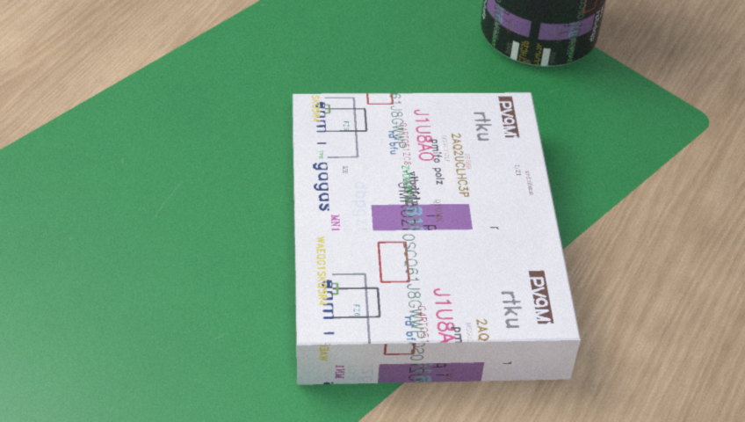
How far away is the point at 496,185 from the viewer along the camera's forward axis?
67.8cm

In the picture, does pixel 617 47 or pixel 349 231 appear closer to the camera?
pixel 349 231

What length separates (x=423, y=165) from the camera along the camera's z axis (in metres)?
0.686

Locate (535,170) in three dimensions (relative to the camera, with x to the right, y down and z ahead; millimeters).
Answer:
(86, -22, 687)

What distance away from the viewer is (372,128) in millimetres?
703

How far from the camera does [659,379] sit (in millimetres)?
641

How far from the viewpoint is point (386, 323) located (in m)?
0.614

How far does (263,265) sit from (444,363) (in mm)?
117

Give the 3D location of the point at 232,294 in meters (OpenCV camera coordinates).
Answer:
(-0.072, 0.043, 0.665)

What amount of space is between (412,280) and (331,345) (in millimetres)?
55

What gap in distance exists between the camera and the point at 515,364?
625 mm

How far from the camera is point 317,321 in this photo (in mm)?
613

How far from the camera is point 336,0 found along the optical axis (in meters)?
0.830

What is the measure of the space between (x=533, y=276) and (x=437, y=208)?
0.063 m

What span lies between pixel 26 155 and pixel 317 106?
0.166 m

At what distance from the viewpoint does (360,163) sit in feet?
2.248

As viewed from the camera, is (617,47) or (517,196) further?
(617,47)

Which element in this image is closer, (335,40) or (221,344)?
(221,344)

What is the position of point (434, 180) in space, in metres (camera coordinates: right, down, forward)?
(0.032, -0.016, 0.679)

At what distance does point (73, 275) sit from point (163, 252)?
4.8 centimetres

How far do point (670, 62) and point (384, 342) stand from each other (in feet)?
1.006
